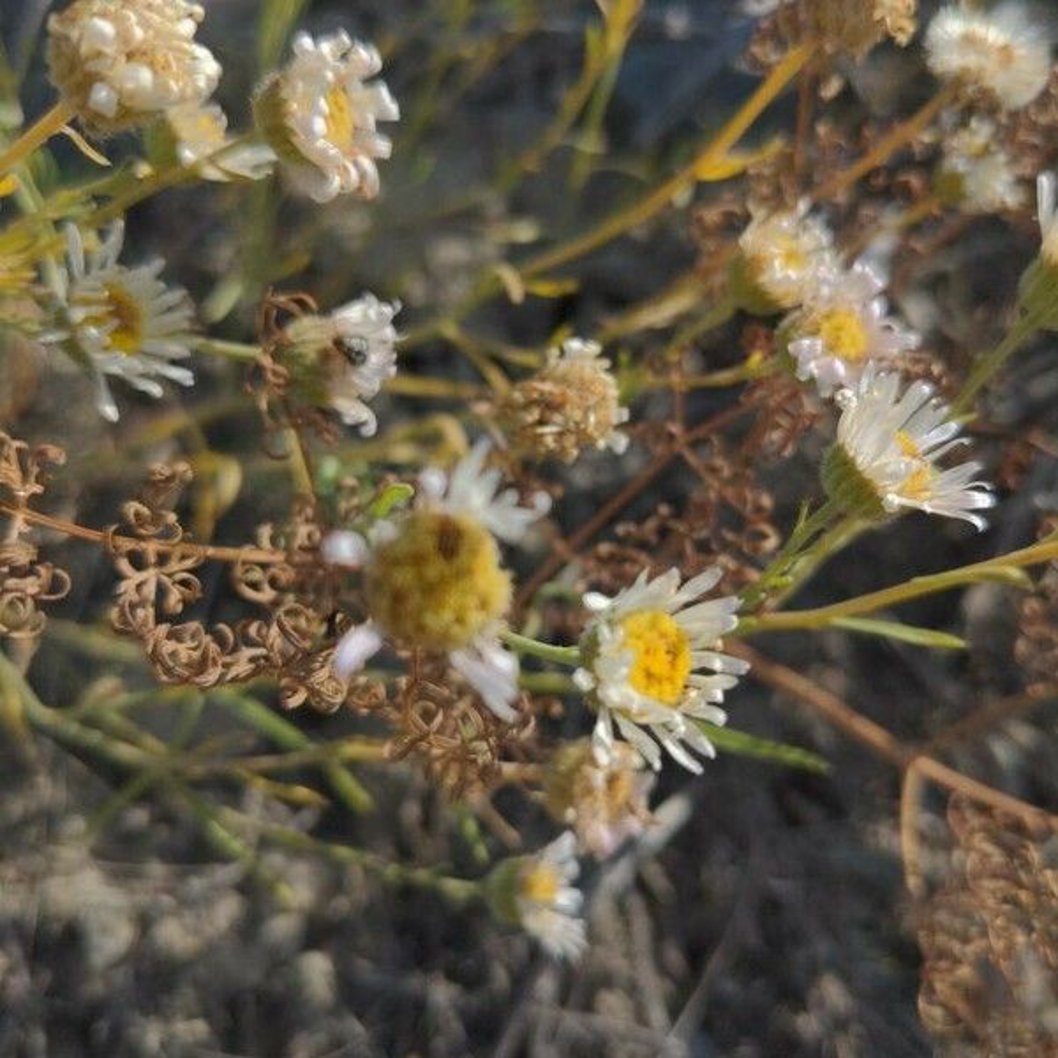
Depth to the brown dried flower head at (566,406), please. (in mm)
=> Approximately 167 mm
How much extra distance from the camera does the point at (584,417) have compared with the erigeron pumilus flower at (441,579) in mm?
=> Approximately 36 mm
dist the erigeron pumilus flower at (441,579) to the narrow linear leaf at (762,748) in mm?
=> Approximately 52 mm
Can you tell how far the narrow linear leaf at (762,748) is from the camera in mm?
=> Approximately 174 mm
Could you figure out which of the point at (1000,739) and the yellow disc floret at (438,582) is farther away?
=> The point at (1000,739)
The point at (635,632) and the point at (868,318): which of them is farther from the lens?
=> The point at (868,318)
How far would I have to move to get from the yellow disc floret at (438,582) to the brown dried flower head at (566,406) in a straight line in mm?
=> Approximately 39 mm
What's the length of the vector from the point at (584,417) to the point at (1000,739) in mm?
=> Approximately 71 mm
